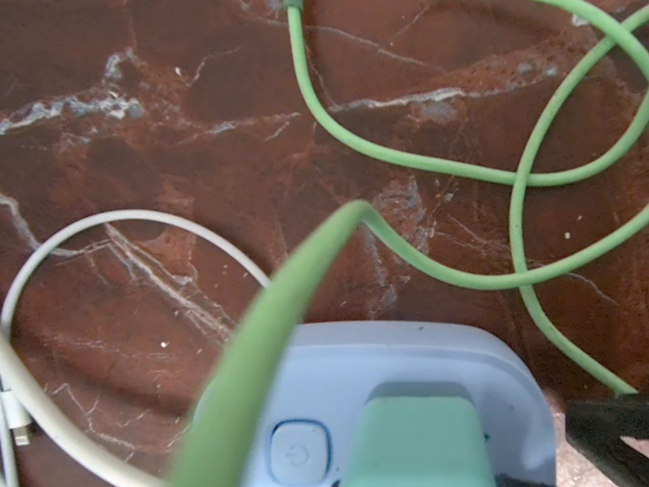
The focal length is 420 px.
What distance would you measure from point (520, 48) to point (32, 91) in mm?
160

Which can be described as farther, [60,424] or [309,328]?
[60,424]

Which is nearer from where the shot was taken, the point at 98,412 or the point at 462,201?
the point at 462,201

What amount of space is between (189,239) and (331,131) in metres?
0.059

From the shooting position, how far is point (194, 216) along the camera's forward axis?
0.510 feet

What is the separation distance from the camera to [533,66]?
122 millimetres

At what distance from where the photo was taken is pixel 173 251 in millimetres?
158

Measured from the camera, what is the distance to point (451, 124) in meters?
0.130

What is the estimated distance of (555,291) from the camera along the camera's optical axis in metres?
0.123

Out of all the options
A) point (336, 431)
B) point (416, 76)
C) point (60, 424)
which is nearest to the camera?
point (336, 431)

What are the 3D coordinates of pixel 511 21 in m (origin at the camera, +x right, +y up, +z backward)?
(0.057, 0.064, -0.123)

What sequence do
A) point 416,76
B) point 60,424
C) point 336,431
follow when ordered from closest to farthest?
point 336,431 < point 416,76 < point 60,424

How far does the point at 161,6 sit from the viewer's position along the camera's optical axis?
0.155 metres

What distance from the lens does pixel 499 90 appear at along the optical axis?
0.125 m

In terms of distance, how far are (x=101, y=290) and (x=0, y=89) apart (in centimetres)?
7.0

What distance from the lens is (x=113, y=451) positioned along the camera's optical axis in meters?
0.169

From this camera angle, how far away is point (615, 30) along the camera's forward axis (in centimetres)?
11.1

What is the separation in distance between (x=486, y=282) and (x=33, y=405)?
151mm

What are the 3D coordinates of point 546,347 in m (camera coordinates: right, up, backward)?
(0.072, -0.032, -0.124)

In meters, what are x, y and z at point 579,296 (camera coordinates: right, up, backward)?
(0.081, -0.016, -0.121)

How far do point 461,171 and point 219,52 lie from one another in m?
0.085

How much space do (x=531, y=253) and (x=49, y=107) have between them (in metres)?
0.165
